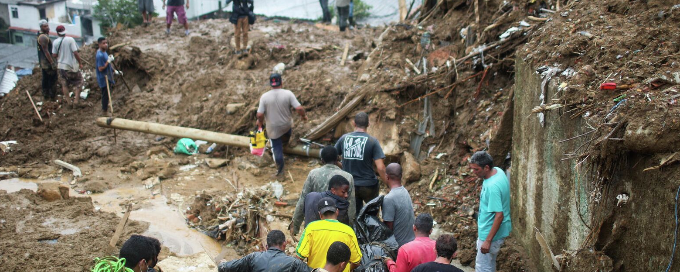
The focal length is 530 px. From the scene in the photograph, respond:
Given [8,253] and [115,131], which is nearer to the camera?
[8,253]

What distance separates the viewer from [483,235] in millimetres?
5095

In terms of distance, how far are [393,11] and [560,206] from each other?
1405 cm

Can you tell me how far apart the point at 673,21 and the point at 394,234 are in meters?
3.33

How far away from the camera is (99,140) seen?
33.9ft

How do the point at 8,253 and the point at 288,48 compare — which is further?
the point at 288,48

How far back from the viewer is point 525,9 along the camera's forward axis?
7.80 meters

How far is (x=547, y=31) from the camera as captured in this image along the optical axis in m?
6.14

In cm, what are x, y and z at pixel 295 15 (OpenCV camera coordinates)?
(-166, -448, 1970)

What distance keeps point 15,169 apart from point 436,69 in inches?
296

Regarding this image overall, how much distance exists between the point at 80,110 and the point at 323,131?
5.81 meters

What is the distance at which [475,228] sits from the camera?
631 cm

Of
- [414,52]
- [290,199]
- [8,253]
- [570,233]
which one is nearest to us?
[570,233]

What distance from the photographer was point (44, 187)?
7789mm

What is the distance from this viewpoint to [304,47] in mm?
12104

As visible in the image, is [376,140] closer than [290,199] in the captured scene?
Yes

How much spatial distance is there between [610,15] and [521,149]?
1.76 m

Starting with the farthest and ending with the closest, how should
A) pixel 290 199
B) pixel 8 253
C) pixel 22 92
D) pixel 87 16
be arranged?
pixel 87 16 → pixel 22 92 → pixel 290 199 → pixel 8 253

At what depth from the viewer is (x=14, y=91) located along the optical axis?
11.5 m

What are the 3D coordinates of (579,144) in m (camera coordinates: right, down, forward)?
(1.99, 0.07, 4.42)

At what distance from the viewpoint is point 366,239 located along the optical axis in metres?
5.18

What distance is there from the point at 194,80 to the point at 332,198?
26.0 feet

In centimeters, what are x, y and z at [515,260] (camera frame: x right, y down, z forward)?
(187, 132, 568)
